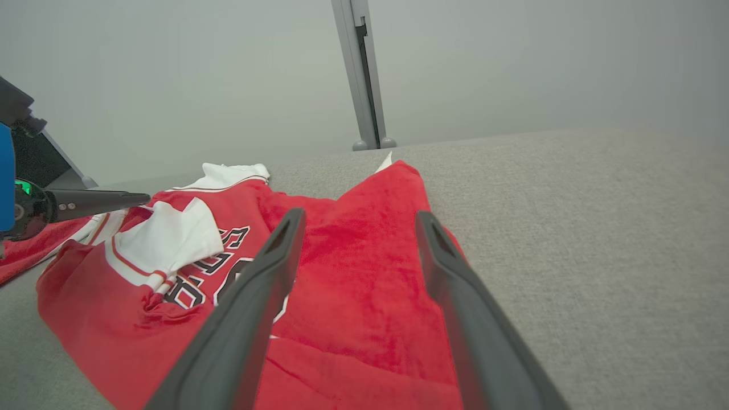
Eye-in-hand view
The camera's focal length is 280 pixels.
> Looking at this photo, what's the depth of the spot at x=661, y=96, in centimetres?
52
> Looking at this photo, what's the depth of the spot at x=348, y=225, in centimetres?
23
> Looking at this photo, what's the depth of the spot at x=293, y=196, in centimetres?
32
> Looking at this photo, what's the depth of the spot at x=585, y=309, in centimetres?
17
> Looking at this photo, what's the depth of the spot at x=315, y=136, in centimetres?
70
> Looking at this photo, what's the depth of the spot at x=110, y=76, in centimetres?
67
